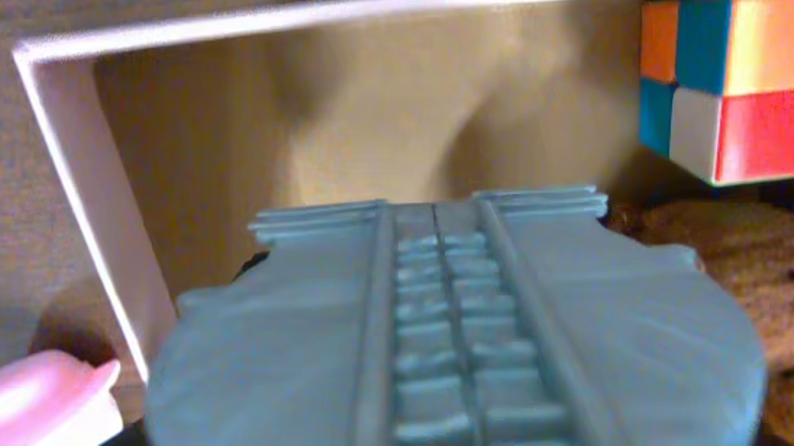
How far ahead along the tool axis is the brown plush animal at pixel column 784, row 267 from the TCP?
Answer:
about 36 mm
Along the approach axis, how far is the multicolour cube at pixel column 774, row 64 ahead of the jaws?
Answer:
about 49 mm
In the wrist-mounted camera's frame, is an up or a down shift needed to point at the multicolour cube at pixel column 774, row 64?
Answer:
up
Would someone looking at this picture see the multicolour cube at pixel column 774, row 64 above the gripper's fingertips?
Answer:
yes
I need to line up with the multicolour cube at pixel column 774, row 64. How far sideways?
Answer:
84 mm to the right
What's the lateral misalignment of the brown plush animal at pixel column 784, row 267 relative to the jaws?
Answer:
95 mm to the right
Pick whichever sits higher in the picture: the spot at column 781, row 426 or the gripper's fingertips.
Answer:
the gripper's fingertips
